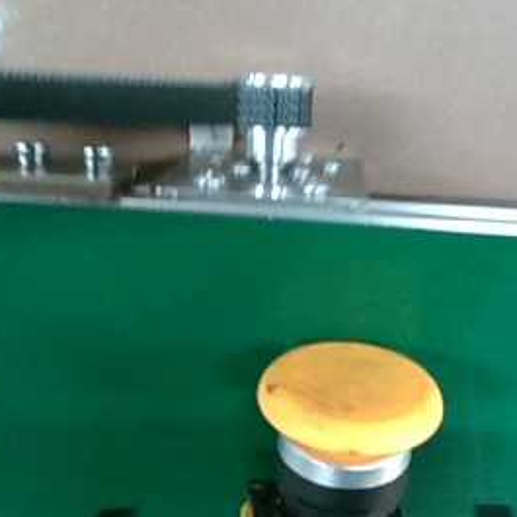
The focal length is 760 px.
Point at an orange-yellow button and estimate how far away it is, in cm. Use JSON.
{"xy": [352, 400], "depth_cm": 16.1}
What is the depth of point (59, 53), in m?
0.220
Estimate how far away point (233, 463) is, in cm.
18.3
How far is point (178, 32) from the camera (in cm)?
21.9
